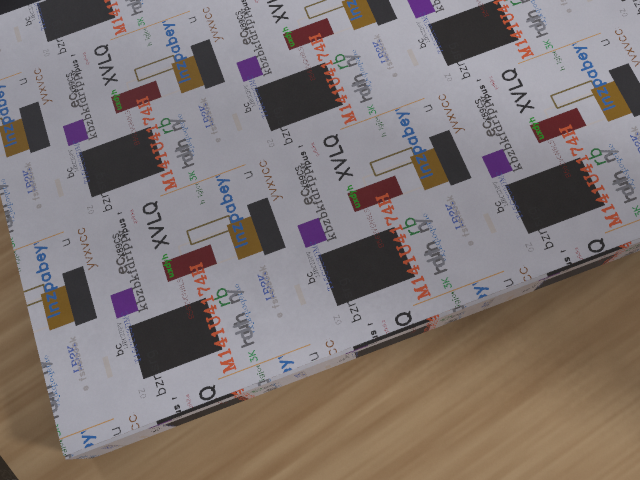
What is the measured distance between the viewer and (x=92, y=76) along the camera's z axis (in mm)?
236

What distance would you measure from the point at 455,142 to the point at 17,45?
0.500ft

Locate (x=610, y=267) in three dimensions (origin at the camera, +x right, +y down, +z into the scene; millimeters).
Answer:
(93, 9, 226)

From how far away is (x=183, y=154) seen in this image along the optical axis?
22.6 centimetres

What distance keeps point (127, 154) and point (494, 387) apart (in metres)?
0.14

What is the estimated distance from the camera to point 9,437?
0.739 feet

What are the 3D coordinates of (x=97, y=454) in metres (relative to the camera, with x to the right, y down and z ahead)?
(-0.069, 0.066, 0.217)

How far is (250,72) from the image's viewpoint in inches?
9.13

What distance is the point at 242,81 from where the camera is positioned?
23.1 centimetres

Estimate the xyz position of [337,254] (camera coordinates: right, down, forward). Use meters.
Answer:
(0.005, 0.004, 0.212)

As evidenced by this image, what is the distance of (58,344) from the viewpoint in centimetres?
21.1

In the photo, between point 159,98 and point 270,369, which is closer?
point 270,369

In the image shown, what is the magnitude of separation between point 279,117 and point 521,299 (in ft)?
0.32

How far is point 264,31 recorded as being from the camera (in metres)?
0.24

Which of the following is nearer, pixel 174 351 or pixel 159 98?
pixel 174 351

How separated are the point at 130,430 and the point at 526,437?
118 mm

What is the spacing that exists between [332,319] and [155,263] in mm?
57

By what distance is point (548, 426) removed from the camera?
0.21 m

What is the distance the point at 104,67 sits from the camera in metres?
0.24

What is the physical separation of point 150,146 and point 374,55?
79 mm

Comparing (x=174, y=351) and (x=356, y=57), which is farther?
(x=356, y=57)
